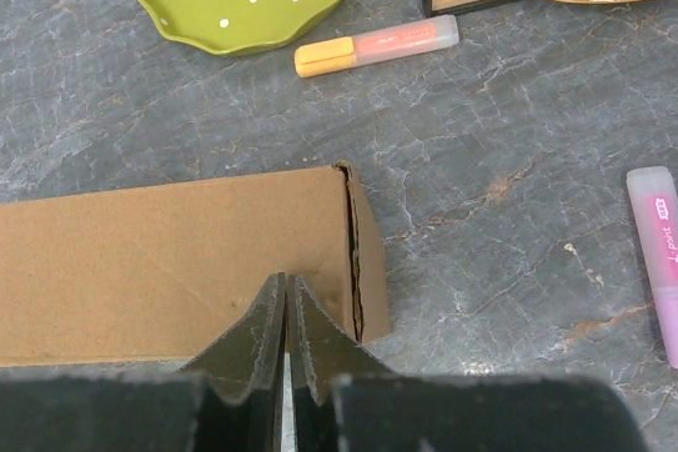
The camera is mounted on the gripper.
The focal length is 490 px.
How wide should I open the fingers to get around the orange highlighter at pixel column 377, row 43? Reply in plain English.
The orange highlighter at pixel column 377, row 43 is roughly 2.1 cm across.

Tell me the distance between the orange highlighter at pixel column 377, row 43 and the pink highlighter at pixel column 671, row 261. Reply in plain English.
In the real scene, the orange highlighter at pixel column 377, row 43 and the pink highlighter at pixel column 671, row 261 are separated by 22.9 cm, point to point.

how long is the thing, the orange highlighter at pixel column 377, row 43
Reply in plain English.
End to end, the orange highlighter at pixel column 377, row 43 spans about 11.7 cm.

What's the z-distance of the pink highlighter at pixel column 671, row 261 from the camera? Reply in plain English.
The estimated depth of the pink highlighter at pixel column 671, row 261 from the camera is 27.7 cm.

